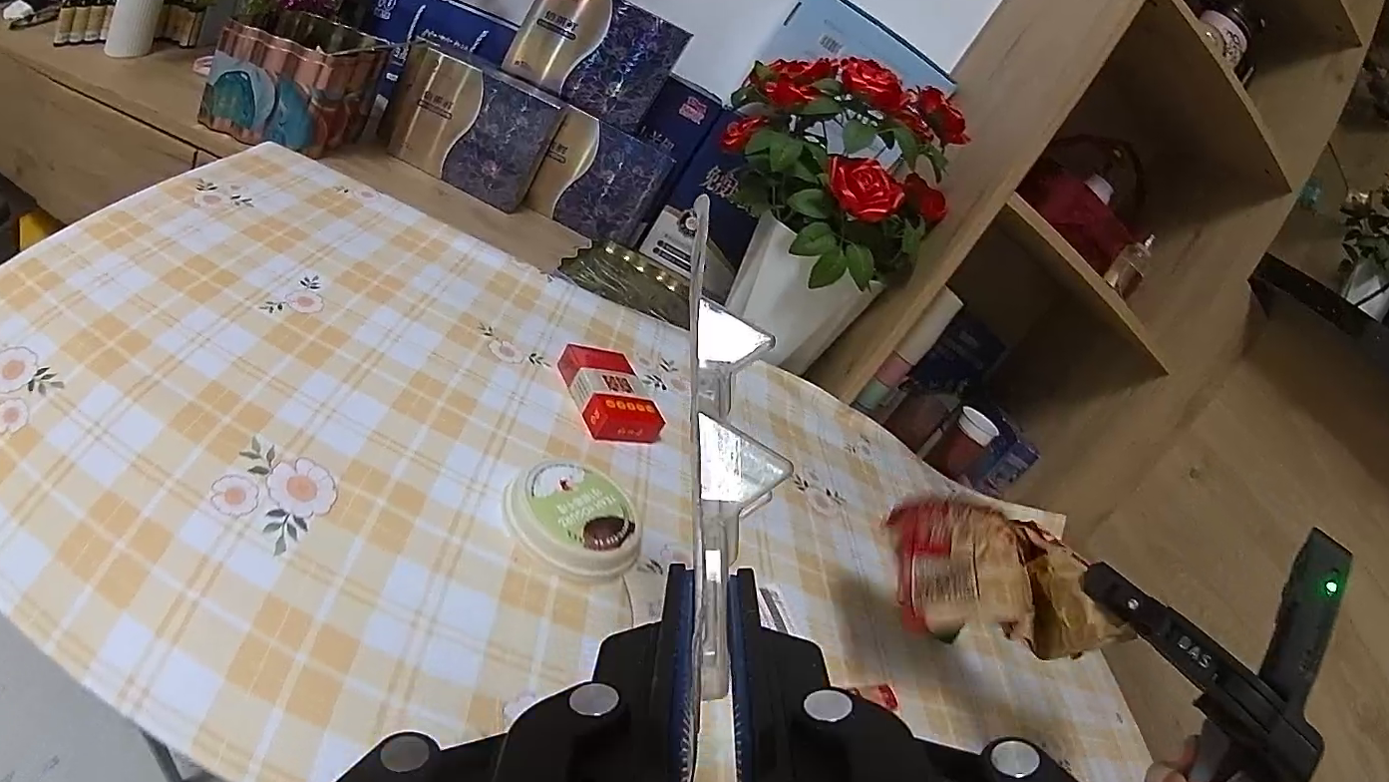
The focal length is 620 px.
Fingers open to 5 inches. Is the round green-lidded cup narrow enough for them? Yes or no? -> yes
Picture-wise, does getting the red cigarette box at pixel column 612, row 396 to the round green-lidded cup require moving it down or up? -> down
